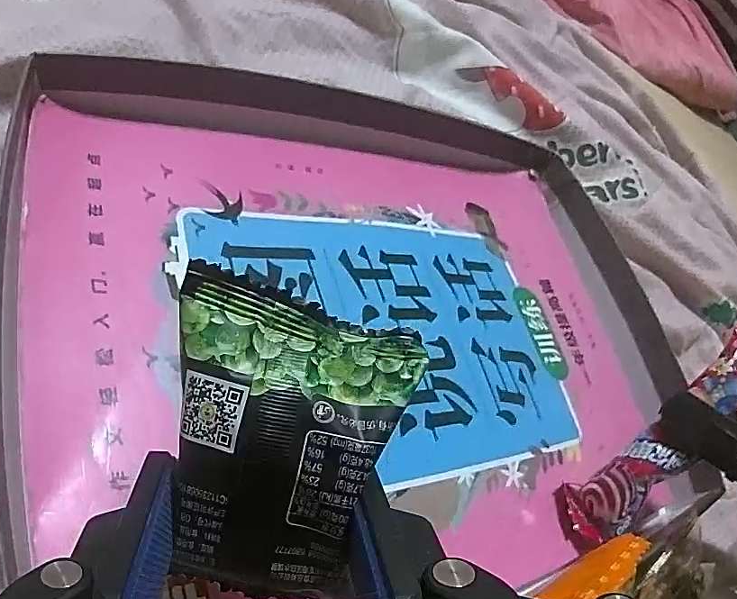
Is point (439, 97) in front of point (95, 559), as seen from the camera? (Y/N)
N
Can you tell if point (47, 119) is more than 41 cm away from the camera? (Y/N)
N
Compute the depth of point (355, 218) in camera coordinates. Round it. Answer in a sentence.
In camera coordinates, point (355, 218) has a depth of 24 cm.
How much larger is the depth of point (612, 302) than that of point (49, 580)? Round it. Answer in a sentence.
From the viewpoint, point (612, 302) is farther than point (49, 580) by approximately 24 cm.
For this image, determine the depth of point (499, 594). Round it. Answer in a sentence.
Point (499, 594) lies at roughly 7 cm from the camera.
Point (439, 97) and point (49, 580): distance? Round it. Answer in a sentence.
The vector from point (439, 97) to point (49, 580) has a length of 35 cm.
